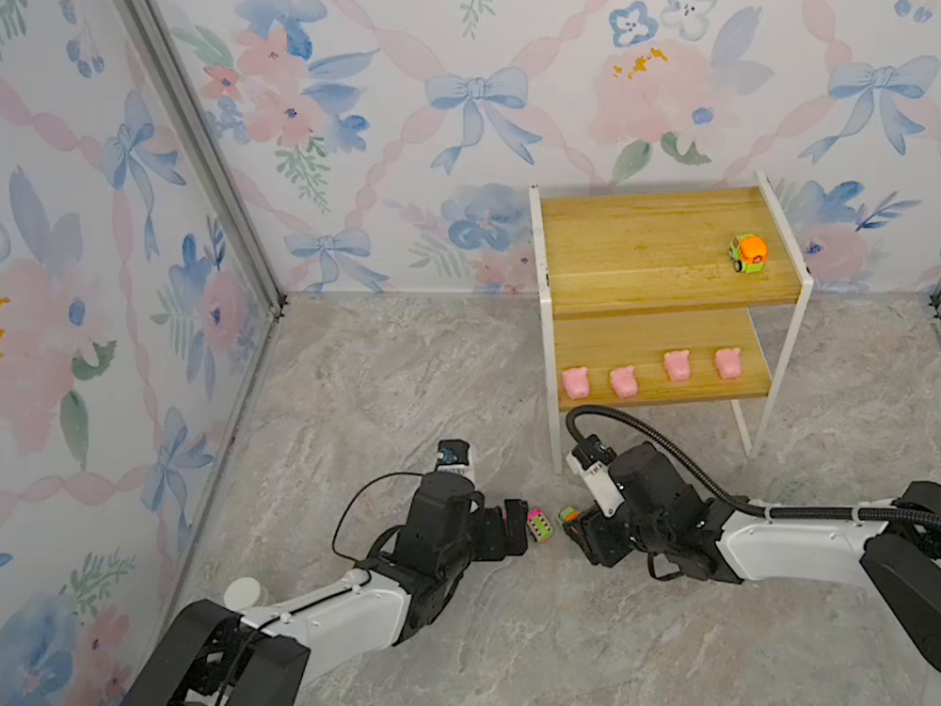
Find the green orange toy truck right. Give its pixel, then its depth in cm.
(748, 251), 76.7 cm
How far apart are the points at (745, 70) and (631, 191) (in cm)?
23.6
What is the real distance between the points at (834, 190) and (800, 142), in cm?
11.1
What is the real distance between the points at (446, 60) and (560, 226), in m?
0.309
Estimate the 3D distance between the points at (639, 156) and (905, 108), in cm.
37.6
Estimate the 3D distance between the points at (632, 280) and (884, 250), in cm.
61.7
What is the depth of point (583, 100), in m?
0.985
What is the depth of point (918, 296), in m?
1.251
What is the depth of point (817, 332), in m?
1.181
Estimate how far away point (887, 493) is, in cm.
99.0
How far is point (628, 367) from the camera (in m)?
0.890
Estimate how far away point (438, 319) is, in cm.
119.6
